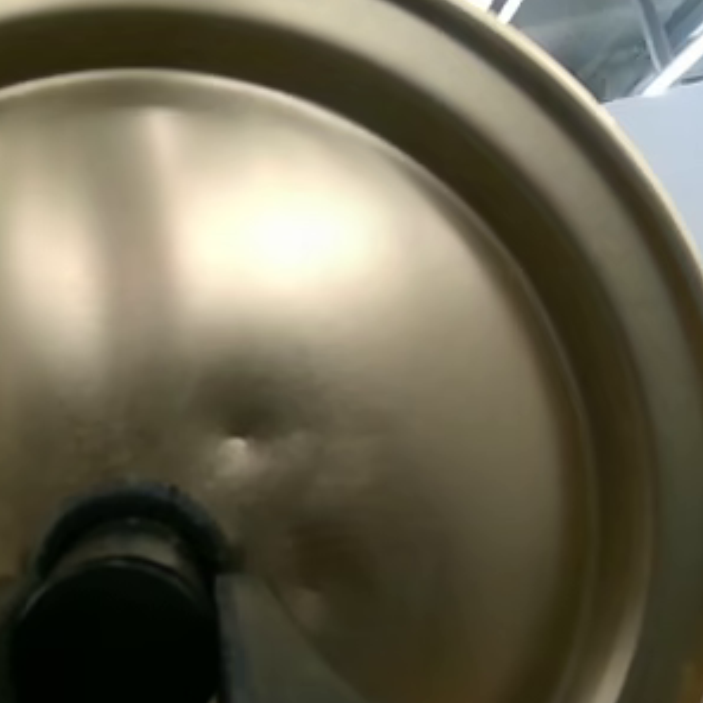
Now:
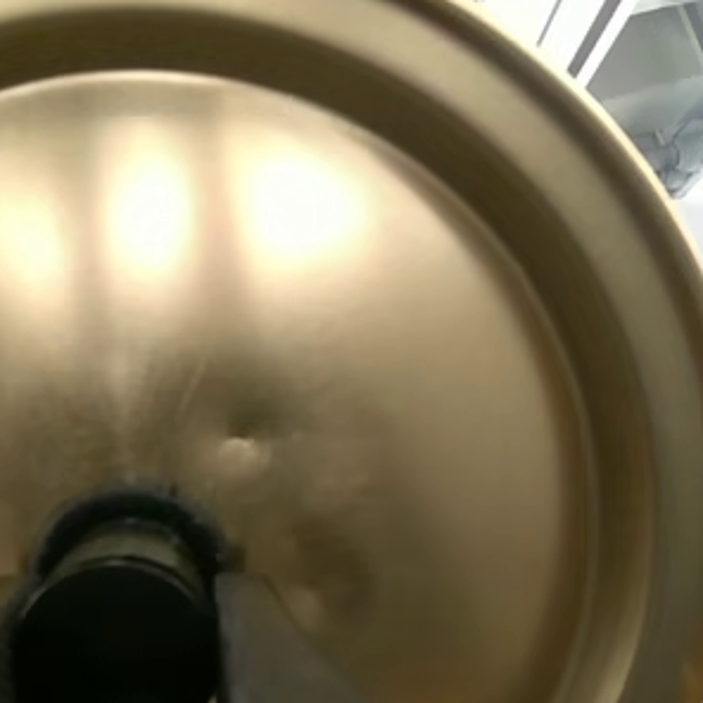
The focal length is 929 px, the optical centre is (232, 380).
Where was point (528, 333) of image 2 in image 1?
moved
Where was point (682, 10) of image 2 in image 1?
out of view
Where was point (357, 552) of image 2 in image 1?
moved
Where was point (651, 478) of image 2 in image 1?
moved
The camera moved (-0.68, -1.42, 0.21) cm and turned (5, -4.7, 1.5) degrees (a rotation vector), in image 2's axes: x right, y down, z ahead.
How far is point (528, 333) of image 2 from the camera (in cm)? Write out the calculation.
In image 1: it moved, so can't triangulate
Depth by eye ≈ 14.4 cm
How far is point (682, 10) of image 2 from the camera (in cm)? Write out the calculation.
In image 1: out of view, so can't triangulate
Depth by eye ≈ 322.1 cm
